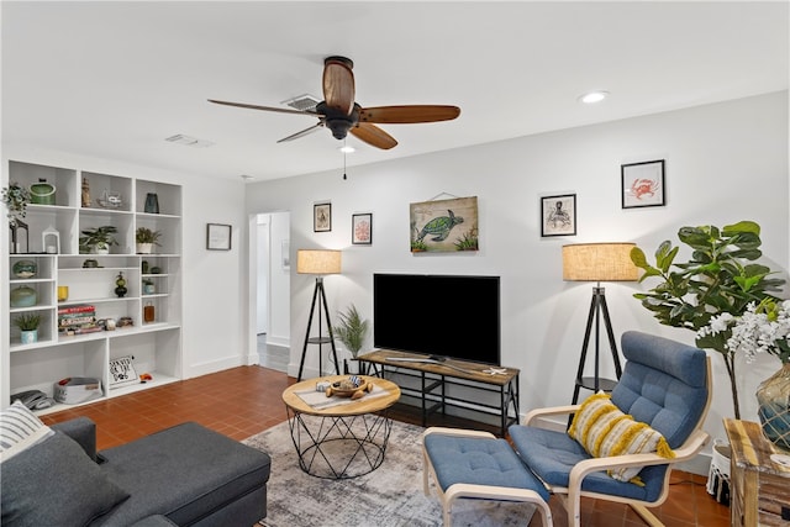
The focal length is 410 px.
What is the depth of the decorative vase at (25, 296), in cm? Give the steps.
Endpoints: (10, 296), (37, 296)
Real size ≈ 25.2 cm
Size in the image = 37 - 10 = 27 px
Depth = focal length · real size / size in the image = 410 · 25.2 / 27 = 382.7 cm
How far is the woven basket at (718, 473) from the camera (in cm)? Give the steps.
Endpoints: (719, 440), (718, 502)
Real size ≈ 37.6 cm
Size in the image = √((719 - 718)² + (502 - 440)²) = 62 px
Depth = focal length · real size / size in the image = 410 · 37.6 / 62 = 248.6 cm
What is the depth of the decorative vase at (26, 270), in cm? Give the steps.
Endpoints: (12, 269), (38, 269)
Real size ≈ 24.5 cm
Size in the image = 38 - 12 = 26 px
Depth = focal length · real size / size in the image = 410 · 24.5 / 26 = 386.3 cm
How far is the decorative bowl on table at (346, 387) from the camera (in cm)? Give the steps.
Endpoints: (326, 388), (373, 388)
Real size ≈ 33.3 cm
Size in the image = 373 - 326 = 47 px
Depth = focal length · real size / size in the image = 410 · 33.3 / 47 = 290.5 cm
